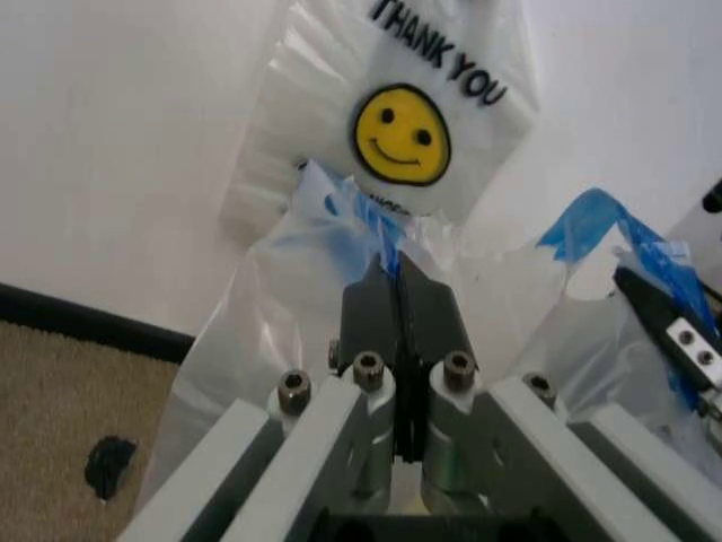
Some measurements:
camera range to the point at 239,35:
363 millimetres.
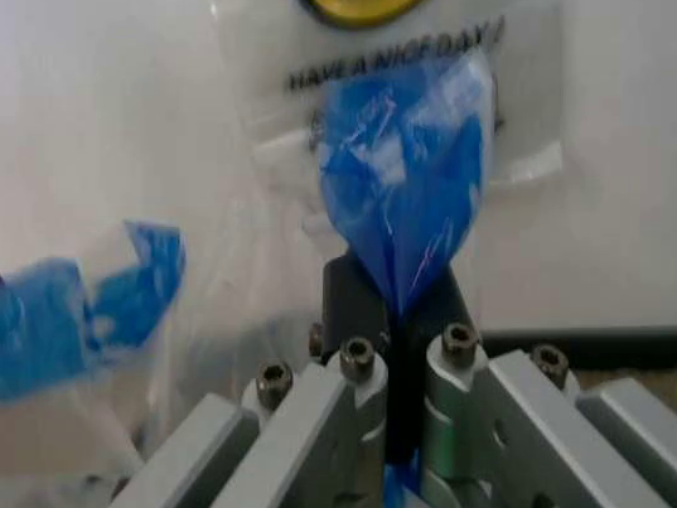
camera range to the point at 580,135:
384 millimetres.
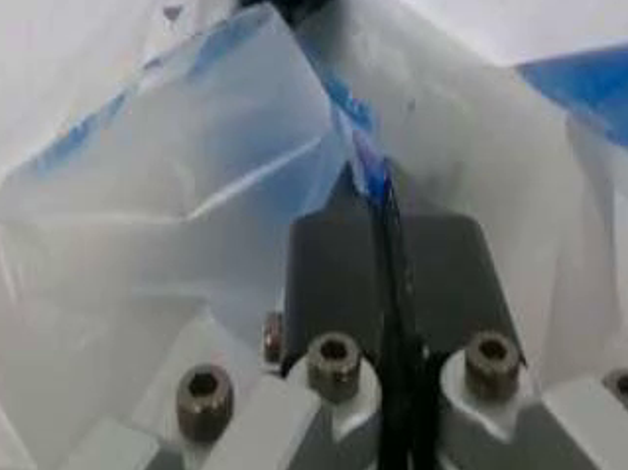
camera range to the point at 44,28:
239 millimetres.
